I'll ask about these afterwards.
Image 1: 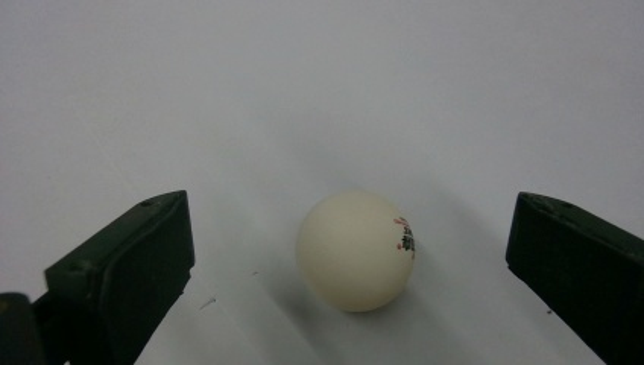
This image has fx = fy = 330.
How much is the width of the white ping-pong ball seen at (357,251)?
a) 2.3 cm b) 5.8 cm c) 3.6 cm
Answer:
c) 3.6 cm
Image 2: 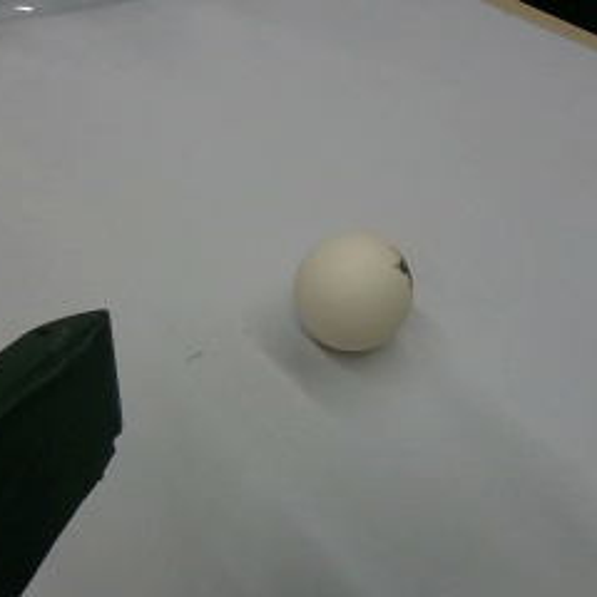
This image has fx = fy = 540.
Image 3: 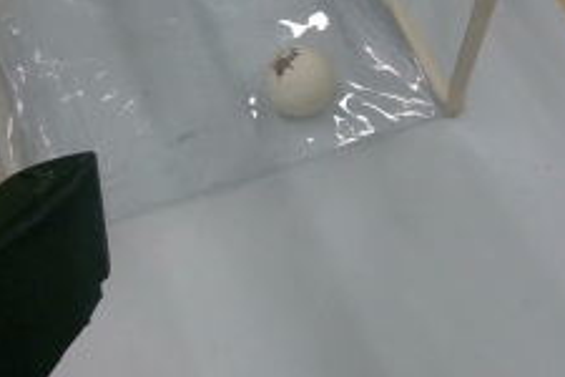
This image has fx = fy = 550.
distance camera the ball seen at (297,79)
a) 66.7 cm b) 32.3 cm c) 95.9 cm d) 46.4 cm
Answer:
b) 32.3 cm
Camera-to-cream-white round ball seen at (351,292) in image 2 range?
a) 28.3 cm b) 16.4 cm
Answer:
b) 16.4 cm
